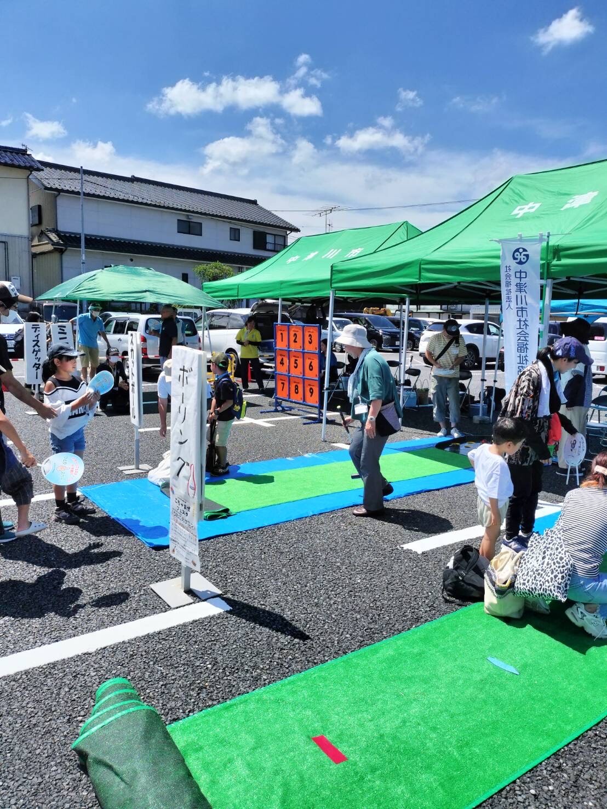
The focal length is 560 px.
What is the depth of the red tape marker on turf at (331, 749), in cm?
235.7
